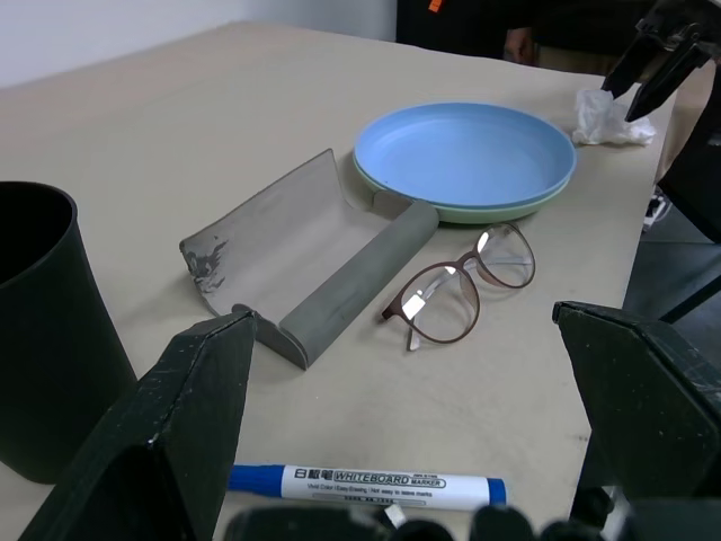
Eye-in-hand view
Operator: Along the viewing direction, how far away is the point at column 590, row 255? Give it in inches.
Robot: Depth: 12.5 inches.
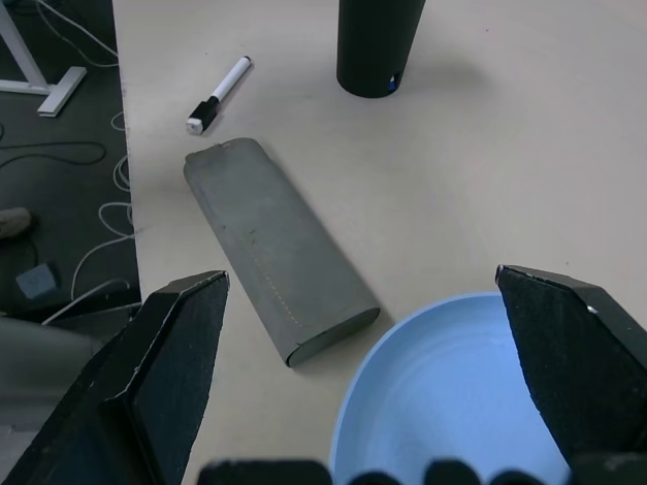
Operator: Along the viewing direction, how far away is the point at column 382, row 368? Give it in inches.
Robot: Depth: 8.1 inches.
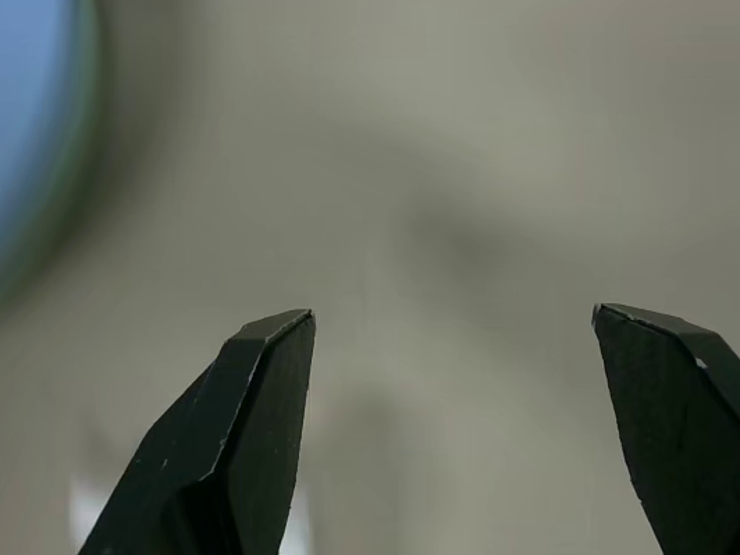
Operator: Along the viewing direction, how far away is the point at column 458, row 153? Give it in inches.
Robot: Depth: 6.0 inches.
